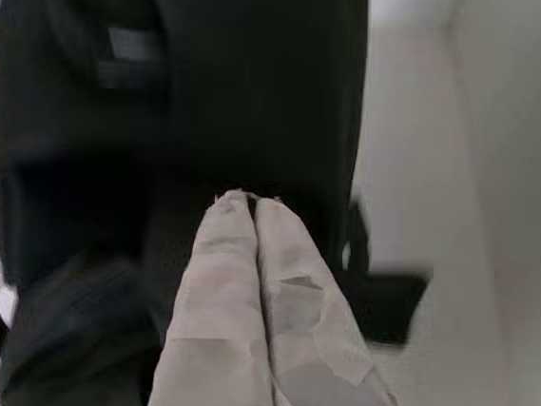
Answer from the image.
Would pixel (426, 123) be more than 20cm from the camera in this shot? yes
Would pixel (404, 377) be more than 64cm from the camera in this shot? no
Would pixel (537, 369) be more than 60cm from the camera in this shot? no
